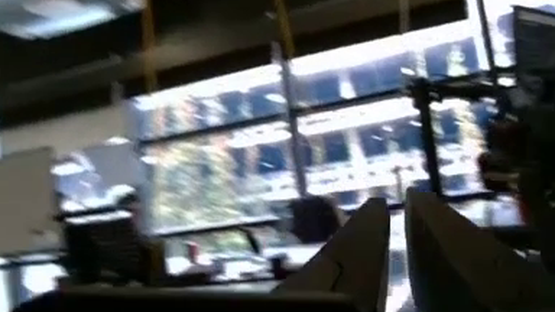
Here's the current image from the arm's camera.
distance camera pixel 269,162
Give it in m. 3.723
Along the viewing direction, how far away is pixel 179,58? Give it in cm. 372.5
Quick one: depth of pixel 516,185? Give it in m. 0.516
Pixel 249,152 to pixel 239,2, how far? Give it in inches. 45.5
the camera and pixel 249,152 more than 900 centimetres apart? no
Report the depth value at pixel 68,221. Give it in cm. 264.8
